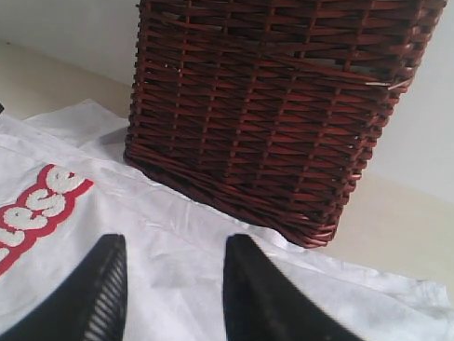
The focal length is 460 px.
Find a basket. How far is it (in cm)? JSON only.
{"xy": [282, 43], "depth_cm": 42.6}
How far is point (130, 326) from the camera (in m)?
0.36
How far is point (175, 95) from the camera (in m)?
0.51
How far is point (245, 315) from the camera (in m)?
0.09
